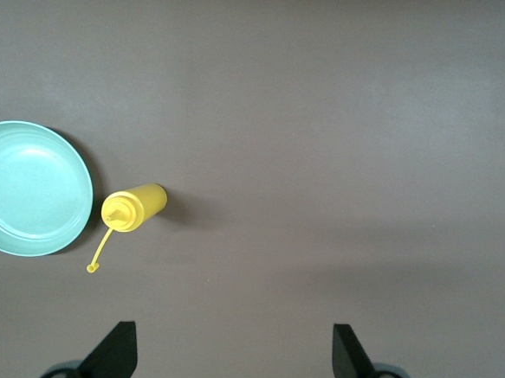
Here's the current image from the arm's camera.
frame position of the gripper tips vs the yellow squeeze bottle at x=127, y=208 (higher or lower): Lower
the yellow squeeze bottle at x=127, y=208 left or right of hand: Left
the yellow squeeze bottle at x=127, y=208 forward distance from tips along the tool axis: 0.219 meters
